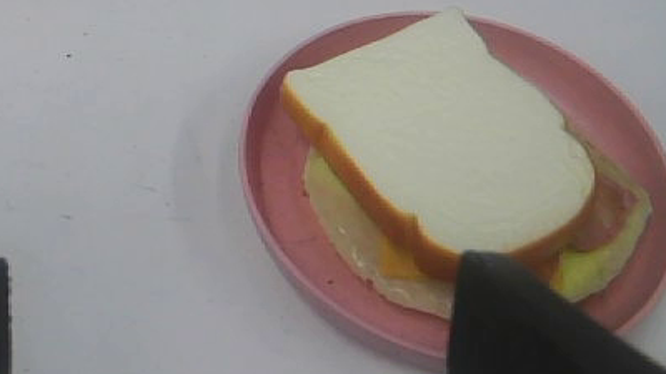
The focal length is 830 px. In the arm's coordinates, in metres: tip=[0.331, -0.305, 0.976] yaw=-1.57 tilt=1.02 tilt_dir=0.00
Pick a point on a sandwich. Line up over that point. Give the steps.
Sandwich: pixel (442, 155)
Where the gripper would land: below the picture
Gap right in the picture ≈ 0.100 m
Gap up in the picture ≈ 0.158 m
Picture right, in the arm's axes = (cos(yaw), sin(yaw)) = (cos(-1.57), sin(-1.57)) = (0.001, -1.000)
Picture up, in the arm's axes = (-sin(yaw), cos(yaw)) = (1.000, 0.001)
Move = gap right × picture right + gap up × picture up = 0.100 × (0.001, -1.000) + 0.158 × (1.000, 0.001) = (0.158, -0.100) m
Goal = tip + move = (0.331, -0.305) + (0.158, -0.100) = (0.489, -0.405) m
Distance to move = √(0.158² + (-0.100)²) = 0.187 m
Lined up to begin with (within 0.02 m)? 0.187 ≥ 0.02, so no
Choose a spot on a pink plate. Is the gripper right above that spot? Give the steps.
Pink plate: pixel (593, 105)
Where the gripper would land: below the picture
Gap right in the picture ≈ 0.204 m
Gap up in the picture ≈ 0.224 m
Picture right, in the arm's axes = (cos(yaw), sin(yaw)) = (cos(-1.57), sin(-1.57)) = (0.001, -1.000)
Picture up, in the arm's axes = (-sin(yaw), cos(yaw)) = (1.000, 0.001)
Move = gap right × picture right + gap up × picture up = 0.204 × (0.001, -1.000) + 0.224 × (1.000, 0.001) = (0.224, -0.204) m
Goal = tip + move = (0.331, -0.305) + (0.224, -0.204) = (0.555, -0.509) m
Distance to move = √(0.224² + (-0.204)²) = 0.303 m
Lined up (within 0.02 m)? 0.303 ≥ 0.02, so no
